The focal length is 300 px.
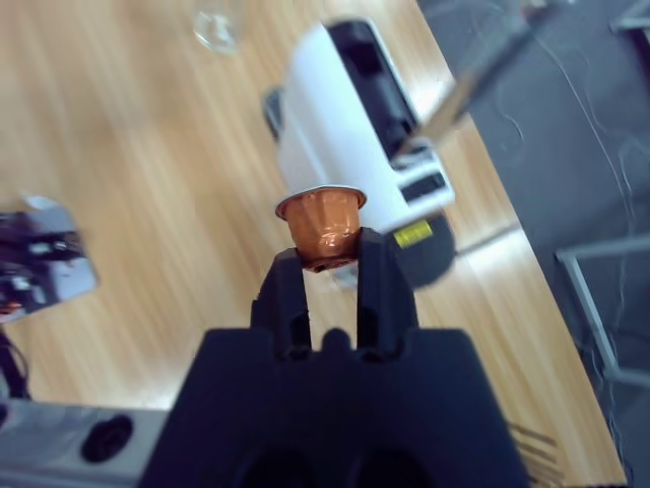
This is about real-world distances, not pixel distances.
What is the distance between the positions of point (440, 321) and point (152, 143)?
51.4 cm

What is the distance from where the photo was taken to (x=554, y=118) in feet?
6.205

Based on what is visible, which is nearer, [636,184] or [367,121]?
[367,121]

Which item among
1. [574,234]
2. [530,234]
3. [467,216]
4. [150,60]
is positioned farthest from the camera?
[574,234]

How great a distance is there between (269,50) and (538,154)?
1.880 metres

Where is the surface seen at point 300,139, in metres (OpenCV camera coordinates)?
(-0.039, -0.138, 0.350)

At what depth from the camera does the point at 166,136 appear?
417mm

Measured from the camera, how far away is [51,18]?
387 millimetres

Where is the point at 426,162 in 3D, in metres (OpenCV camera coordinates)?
(0.085, -0.088, 0.276)

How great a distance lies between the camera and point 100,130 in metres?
0.391

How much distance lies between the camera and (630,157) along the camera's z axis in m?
2.116

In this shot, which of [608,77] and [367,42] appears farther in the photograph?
[608,77]

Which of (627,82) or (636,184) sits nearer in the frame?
(636,184)

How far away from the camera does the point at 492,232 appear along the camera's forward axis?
0.581 metres

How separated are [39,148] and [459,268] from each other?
2.100ft

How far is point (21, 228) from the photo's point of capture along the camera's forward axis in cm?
32.6

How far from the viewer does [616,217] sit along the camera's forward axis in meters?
1.949

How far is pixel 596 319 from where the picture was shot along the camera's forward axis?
1649 mm

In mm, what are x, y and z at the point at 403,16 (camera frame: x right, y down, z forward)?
(139, -480, 594)

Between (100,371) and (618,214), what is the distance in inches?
107.18

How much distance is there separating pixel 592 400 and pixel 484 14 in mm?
2224

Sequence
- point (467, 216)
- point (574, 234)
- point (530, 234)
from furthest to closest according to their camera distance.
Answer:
point (574, 234) → point (530, 234) → point (467, 216)

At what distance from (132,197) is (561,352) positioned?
783 millimetres
